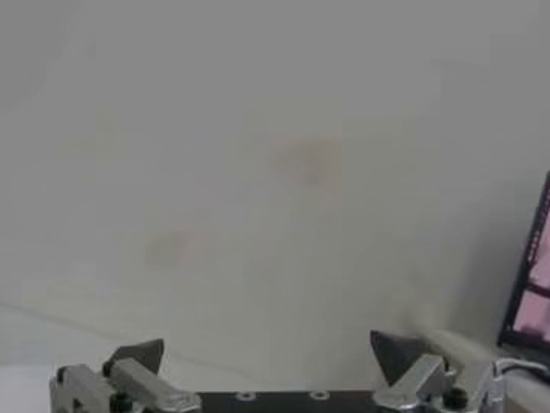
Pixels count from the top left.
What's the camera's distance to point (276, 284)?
723 mm.
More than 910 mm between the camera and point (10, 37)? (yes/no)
no
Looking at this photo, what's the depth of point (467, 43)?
Maybe 752 mm.
